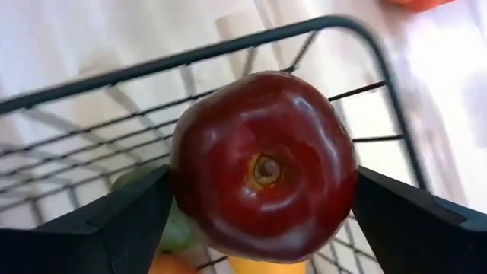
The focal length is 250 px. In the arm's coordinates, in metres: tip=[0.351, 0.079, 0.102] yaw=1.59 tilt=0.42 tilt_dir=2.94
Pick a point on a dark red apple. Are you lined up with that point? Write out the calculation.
Dark red apple: pixel (262, 164)
Going straight down, the gripper lands at: (266, 177)
Error right in the image ≈ -0.006 m
Error up in the image ≈ 0.007 m
Image right, in the arm's axes = (cos(yaw), sin(yaw)) = (cos(1.59), sin(1.59)) = (-0.019, 1.000)
Image up, in the arm's axes = (-sin(yaw), cos(yaw)) = (-1.000, -0.019)
Move = error right × image right + error up × image up = -0.006 × (-0.019, 1.000) + 0.007 × (-1.000, -0.019) = (-0.007, -0.006) m
New position = tip + move = (0.351, 0.079) + (-0.007, -0.006) = (0.344, 0.073) m
Length of the move = √((-0.007)² + (-0.006)²) = 0.009 m
Lined up (within 0.02 m)? 0.009 < 0.02, so yes
